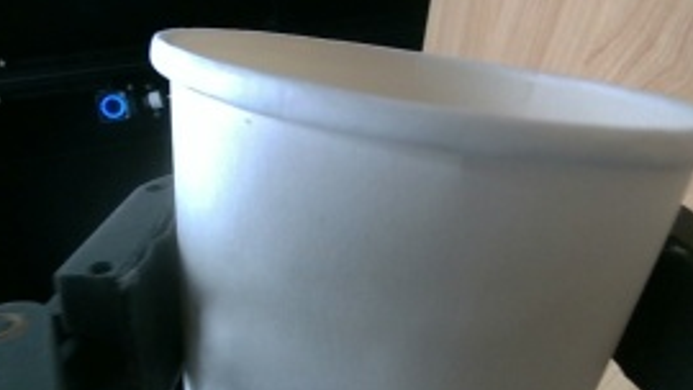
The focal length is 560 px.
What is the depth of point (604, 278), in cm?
6.1
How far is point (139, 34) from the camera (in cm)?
134.7
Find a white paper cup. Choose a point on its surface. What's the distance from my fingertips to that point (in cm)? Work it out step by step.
Where the fingertips would meet: pixel (389, 209), depth ~ 11.2 cm
White paper cup: pixel (427, 198), depth ~ 5.2 cm
Forward = object depth - fingertip depth = 5.2 - 11.2 = -6.0 cm
Right of the fingertips ~ -0.1 cm
Down from the fingertips ~ -0.4 cm
Total distance = sqrt(forward**2 + right**2 + down**2) = sqrt((-6.0)**2 + (-0.1)**2 + (-0.4)**2) = 6.0 cm
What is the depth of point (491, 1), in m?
0.41
